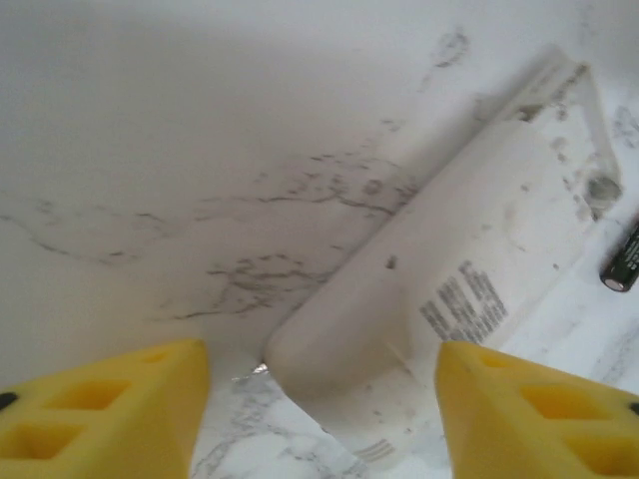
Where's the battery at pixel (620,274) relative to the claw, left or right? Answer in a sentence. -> With the gripper as reference, the battery at pixel (620,274) sits to the right.
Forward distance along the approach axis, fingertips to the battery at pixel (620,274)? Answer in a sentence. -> The along-axis distance from the fingertips to the battery at pixel (620,274) works out to 2.5 in.
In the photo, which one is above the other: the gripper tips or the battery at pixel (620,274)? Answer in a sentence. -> In the photo, the battery at pixel (620,274) is above the gripper tips.
